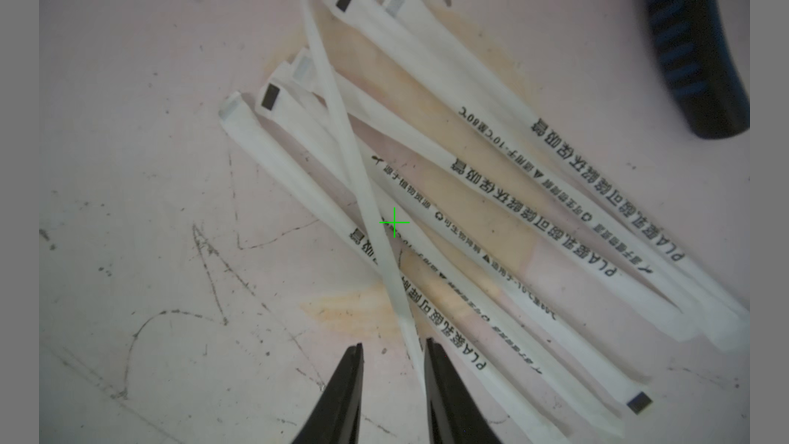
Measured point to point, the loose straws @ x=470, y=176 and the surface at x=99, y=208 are 7 inches apart.
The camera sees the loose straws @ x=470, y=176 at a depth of 5 inches.
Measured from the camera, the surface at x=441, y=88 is 4 inches away.
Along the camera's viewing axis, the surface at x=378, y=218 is 5 inches out.
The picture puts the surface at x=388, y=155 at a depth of 5 inches.
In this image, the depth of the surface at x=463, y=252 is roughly 5 inches.
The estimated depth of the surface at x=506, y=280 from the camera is 5 inches.
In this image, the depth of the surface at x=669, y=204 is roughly 5 inches.
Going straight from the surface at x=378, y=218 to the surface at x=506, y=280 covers 3 inches.
